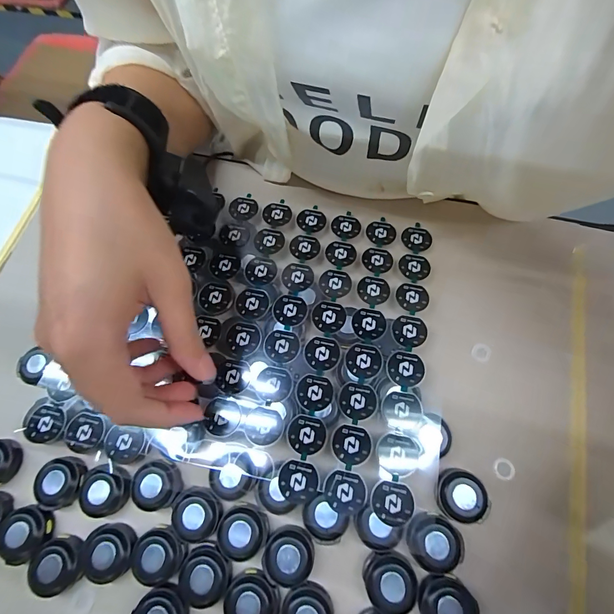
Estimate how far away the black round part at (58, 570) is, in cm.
20.7
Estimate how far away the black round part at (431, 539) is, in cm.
20.1
